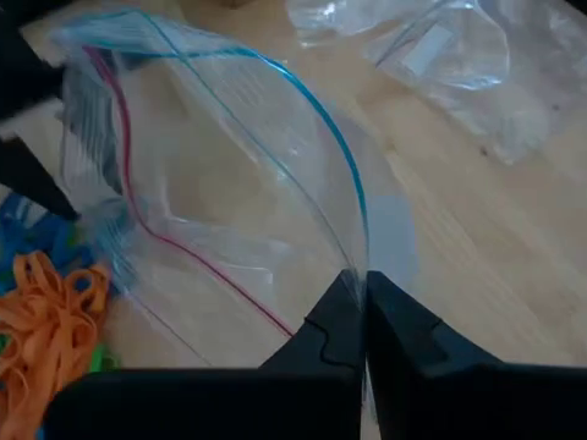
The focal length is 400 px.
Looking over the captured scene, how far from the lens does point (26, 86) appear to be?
0.838ft

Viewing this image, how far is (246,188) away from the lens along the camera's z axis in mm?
314

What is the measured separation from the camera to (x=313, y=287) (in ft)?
0.878

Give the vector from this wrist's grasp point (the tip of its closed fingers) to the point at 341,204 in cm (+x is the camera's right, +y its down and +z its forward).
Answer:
(1.8, -3.0, 18.3)

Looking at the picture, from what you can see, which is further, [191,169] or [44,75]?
[191,169]

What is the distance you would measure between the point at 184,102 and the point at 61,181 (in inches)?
4.98

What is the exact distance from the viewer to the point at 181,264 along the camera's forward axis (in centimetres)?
29.8

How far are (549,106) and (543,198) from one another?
81 mm

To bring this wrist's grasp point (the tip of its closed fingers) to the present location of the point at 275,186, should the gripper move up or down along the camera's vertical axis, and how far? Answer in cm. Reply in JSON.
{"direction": "up", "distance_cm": 4.5}

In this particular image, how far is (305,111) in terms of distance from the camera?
1.101ft

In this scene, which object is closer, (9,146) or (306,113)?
(9,146)

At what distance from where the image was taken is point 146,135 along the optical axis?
353 mm

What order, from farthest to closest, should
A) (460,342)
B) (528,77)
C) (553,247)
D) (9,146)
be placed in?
(528,77)
(9,146)
(553,247)
(460,342)

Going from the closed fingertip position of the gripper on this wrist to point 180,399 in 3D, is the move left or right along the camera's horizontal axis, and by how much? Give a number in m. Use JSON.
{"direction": "left", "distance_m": 0.028}

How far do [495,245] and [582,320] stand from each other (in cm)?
6.6

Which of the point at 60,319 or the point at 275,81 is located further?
the point at 275,81

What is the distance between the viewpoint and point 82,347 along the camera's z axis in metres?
0.263

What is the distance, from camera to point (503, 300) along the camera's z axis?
24.0 centimetres

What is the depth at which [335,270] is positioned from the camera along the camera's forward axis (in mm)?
270

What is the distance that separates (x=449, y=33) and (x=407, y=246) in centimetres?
20.1

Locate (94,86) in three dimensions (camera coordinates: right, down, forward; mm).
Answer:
(-130, -88, 270)

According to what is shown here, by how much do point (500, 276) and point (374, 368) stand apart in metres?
0.199

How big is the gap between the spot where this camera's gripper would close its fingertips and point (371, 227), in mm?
175

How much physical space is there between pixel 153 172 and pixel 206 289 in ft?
0.378

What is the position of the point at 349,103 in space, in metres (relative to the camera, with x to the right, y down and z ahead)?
(0.047, -0.098, 0.332)

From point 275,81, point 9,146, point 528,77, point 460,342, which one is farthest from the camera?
point 275,81

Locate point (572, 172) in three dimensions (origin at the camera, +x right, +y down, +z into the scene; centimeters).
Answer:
(19.7, -3.3, 26.6)
